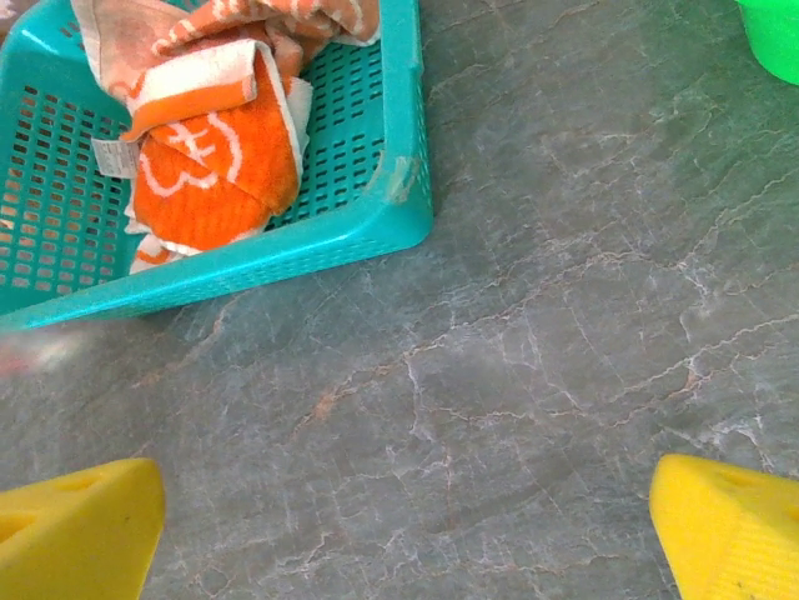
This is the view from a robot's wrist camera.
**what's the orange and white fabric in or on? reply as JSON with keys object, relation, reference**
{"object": "orange and white towel", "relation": "in", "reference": "teal plastic basket"}

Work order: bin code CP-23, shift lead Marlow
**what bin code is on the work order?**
CP-23

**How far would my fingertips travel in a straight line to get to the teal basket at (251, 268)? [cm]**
13.8 cm

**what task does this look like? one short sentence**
It looks like the gripper is putting towels into a basket or taking them out, though it isn't holding anything right now.

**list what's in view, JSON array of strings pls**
["teal plastic basket", "orange and white towels", "bright green object at the top right edge", "grey marbled surface", "two yellow gripper fingers"]

